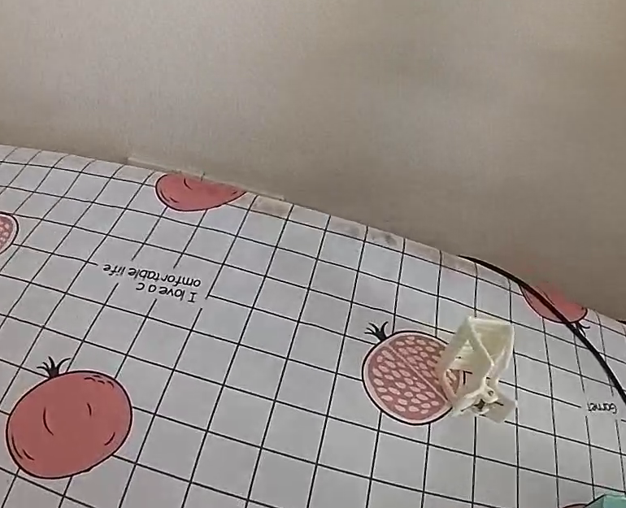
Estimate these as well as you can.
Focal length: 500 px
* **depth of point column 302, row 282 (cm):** 32.6
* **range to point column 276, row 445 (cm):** 23.8
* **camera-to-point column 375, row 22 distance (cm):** 35.8
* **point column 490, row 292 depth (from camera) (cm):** 35.4
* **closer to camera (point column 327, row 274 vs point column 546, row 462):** point column 546, row 462
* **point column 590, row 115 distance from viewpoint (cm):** 35.2
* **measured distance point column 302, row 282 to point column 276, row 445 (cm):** 11.9
